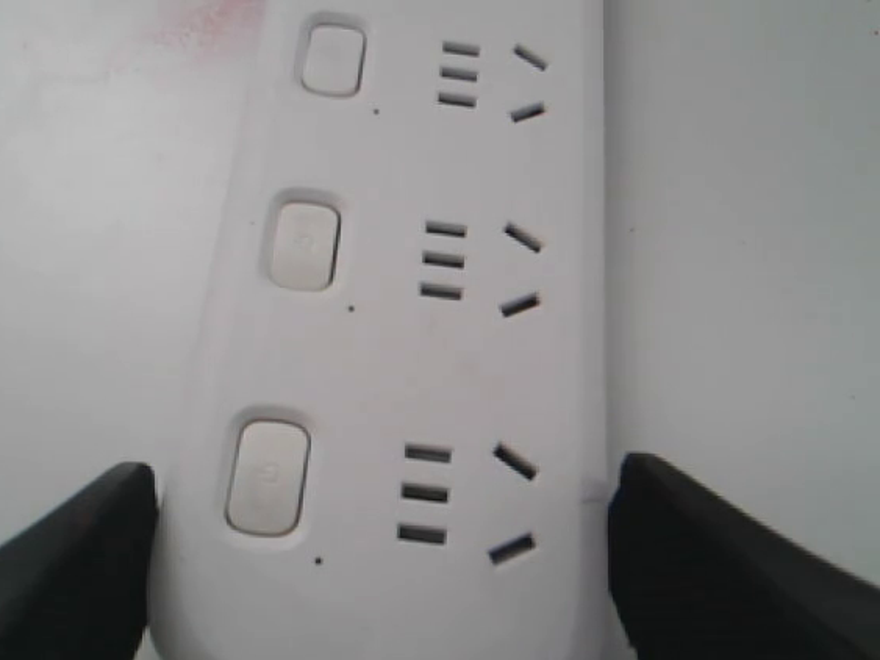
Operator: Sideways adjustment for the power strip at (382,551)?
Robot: 0.1 centimetres left, approximately.
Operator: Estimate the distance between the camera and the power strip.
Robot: It's 10.7 centimetres away.
